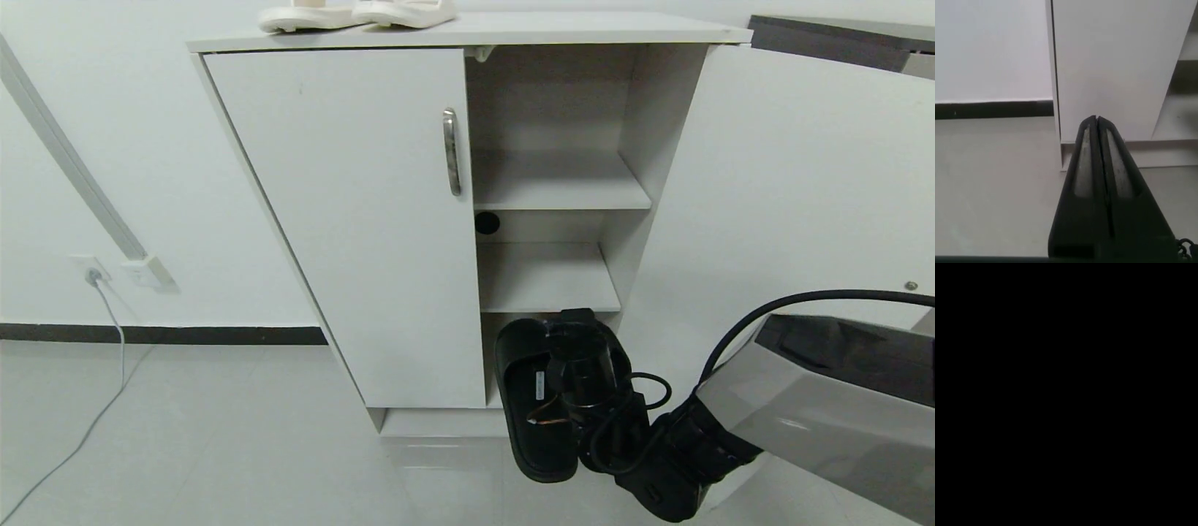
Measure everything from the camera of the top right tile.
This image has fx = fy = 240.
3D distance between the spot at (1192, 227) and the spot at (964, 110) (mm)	695
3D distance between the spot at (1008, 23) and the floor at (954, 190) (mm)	429
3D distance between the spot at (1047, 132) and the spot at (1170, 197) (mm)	385
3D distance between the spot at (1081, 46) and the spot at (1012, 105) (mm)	398
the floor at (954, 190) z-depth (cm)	59.5
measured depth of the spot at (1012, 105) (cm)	72.8
